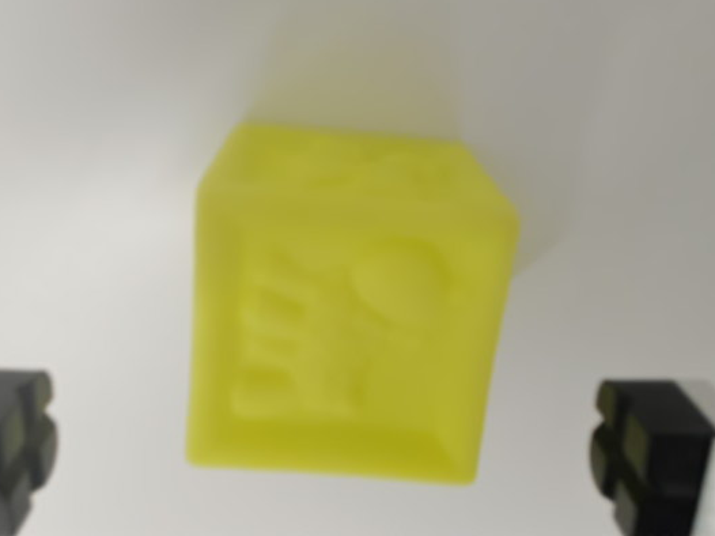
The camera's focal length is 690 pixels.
Confirm or deny: the yellow cube at <354, 250> is wider than 10 centimetres.
Answer: No.
Can u tell how long the yellow cube at <354, 250> is
In centimeters, please. Round it.
Answer: 7
Depth to the yellow cube at <354, 250>, please. In centimeters, please. Round it.
Answer: 11
